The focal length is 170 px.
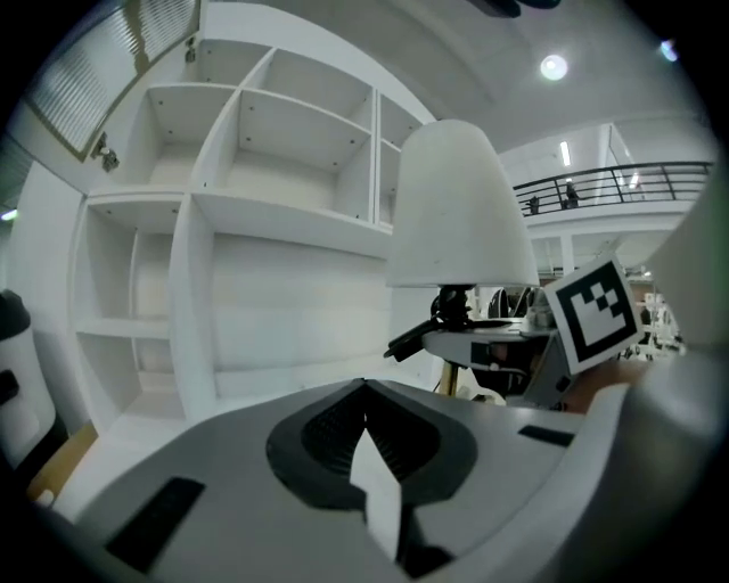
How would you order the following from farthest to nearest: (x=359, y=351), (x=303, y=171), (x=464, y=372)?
(x=464, y=372) > (x=359, y=351) > (x=303, y=171)

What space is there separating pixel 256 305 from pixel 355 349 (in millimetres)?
427

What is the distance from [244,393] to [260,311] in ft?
0.943

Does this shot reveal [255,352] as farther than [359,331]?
No

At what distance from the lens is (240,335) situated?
1.577 ft

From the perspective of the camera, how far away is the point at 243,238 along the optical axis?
472mm

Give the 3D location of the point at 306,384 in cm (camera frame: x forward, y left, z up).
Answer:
(57.9, 21.4, -34.2)

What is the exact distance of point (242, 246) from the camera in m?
0.473

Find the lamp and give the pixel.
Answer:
(457, 205)

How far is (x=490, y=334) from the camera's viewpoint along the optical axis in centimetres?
12.2

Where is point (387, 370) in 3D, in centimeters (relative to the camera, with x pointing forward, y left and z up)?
(74.5, -10.7, -35.7)

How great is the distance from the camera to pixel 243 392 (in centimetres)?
45.6

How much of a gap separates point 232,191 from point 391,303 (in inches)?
28.36

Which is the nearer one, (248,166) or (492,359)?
(492,359)

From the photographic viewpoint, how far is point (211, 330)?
1.409 feet

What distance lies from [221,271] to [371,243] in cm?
49.6

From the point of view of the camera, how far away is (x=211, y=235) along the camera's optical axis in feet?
1.253

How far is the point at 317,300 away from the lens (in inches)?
24.47
